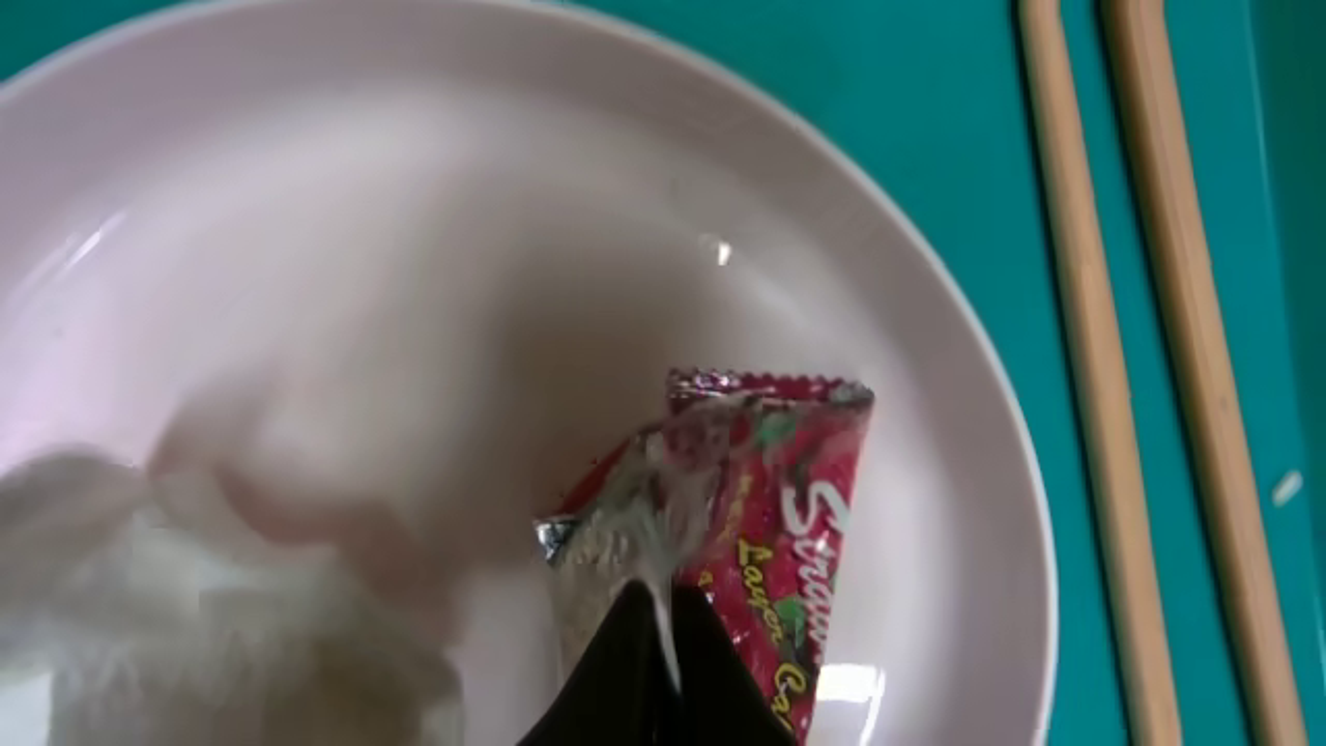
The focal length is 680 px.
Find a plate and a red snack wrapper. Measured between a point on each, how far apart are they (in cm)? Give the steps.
Plate: at (388, 218), depth: about 10.5 cm
Red snack wrapper: at (738, 473), depth: about 9.8 cm
Offset across the image: about 6.6 cm
Depth offset = 10.5 - 9.8 = 0.7 cm
Distance = sqrt(offset across the image^2 + depth offset^2) = sqrt(6.6^2 + 0.7^2) = 6.6 cm
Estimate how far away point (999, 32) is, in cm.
10.7
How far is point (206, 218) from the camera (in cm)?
10.2
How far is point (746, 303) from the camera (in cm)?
10.8
